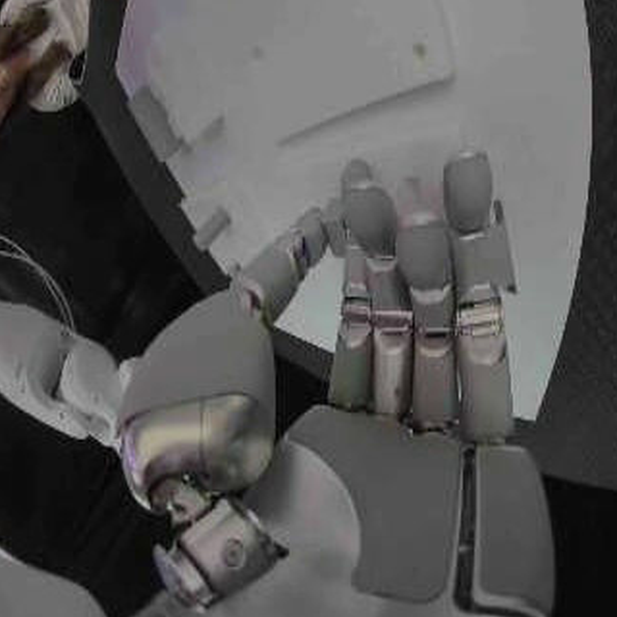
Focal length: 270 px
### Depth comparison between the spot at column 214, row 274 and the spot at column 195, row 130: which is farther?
the spot at column 214, row 274

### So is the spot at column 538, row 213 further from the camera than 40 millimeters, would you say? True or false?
true

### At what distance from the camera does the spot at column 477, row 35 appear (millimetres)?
57 millimeters

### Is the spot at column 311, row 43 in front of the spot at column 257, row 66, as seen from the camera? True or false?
true

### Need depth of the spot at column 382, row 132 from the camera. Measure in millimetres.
106 millimeters

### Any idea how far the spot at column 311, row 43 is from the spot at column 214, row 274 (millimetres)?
440 millimeters

